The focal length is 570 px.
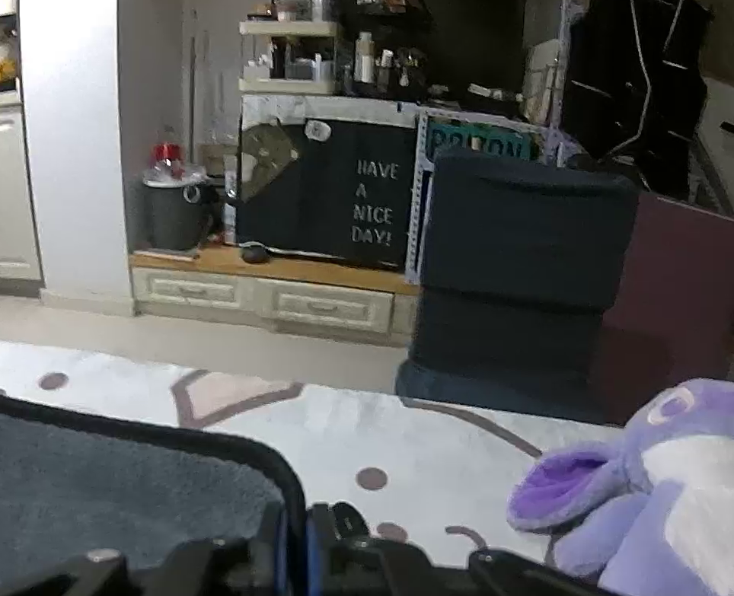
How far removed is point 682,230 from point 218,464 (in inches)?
66.42

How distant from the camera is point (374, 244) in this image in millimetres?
1990

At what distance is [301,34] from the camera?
1.756m

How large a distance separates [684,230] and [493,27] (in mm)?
1030

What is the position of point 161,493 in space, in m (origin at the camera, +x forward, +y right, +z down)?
(0.158, -0.063, 0.059)

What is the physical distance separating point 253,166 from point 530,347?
1.264 metres

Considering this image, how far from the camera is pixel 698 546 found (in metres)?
0.222

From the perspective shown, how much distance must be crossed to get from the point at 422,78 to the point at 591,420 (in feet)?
4.317

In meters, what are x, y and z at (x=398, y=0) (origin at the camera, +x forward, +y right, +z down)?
(1.670, 0.126, -0.976)

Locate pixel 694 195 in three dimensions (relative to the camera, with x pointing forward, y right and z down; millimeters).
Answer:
(1674, 1109, -383)

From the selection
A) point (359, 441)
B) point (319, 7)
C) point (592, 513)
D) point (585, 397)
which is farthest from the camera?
point (319, 7)

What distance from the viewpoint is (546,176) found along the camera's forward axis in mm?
939

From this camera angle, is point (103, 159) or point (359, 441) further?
point (103, 159)

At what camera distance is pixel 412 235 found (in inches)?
75.36

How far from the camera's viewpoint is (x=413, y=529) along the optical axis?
0.306 metres

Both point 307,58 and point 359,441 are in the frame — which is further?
point 307,58

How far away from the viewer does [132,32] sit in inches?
69.55

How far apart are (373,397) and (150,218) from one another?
1.868 meters

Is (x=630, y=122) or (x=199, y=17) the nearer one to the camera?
(x=630, y=122)

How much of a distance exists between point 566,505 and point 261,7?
195.9 cm

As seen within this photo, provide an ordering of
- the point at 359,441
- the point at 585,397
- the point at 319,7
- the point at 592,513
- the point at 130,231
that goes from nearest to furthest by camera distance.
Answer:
the point at 592,513, the point at 359,441, the point at 585,397, the point at 319,7, the point at 130,231

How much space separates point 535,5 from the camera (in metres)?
1.882

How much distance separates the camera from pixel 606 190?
3.074ft
